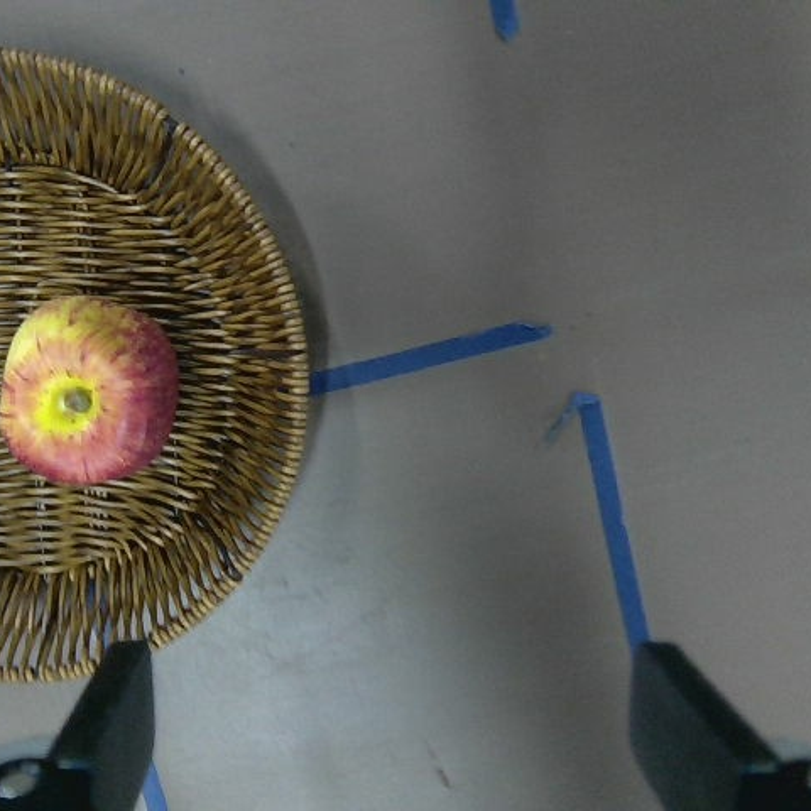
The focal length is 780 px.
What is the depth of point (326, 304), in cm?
33.8
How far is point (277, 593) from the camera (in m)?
0.355
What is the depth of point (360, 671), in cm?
35.8
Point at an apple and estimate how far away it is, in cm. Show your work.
Pixel: (90, 379)
Edge pixels: (78, 484), (101, 298)
Size in pixels = √((101 - 78)² + (484 - 298)²) = 187 px
Real size ≈ 6.9 cm
Distance = focal length × real size / size in pixels = 780 × 6.9 / 187 = 28.8 cm
